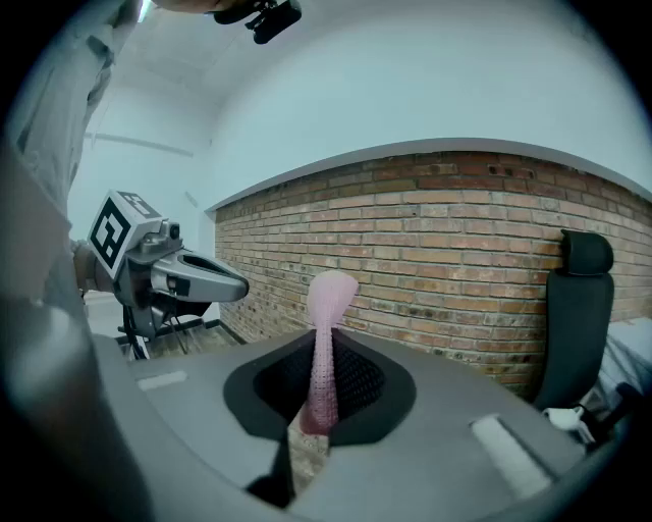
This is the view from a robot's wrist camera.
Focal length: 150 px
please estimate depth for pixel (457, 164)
44.6 centimeters.

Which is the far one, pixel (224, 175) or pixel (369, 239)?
Pixel (224, 175).

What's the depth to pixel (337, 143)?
56.2 centimeters.

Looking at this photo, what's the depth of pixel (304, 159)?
65.8 centimeters.

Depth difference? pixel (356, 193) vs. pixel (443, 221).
18.6 centimeters.

